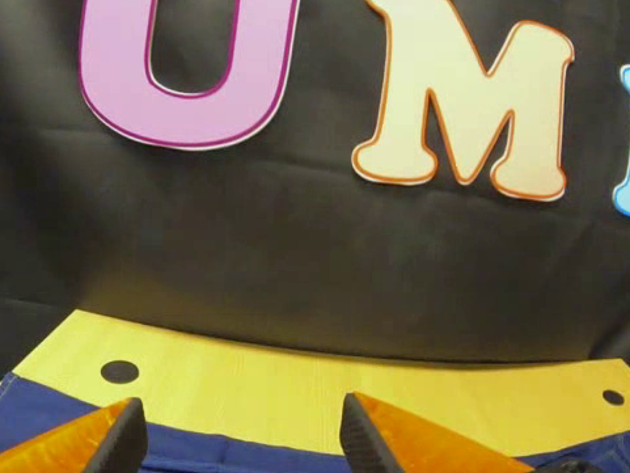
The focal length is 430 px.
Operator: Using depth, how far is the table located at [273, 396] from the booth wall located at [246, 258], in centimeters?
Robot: roughly 21.8 centimeters
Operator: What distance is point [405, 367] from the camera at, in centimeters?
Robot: roughly 62.8 centimeters
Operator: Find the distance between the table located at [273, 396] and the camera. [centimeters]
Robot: roughly 53.1 centimeters
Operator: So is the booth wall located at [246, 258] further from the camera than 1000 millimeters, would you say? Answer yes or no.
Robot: no
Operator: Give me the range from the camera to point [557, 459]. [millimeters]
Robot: roughly 423 millimeters
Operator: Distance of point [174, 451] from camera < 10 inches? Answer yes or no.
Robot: no
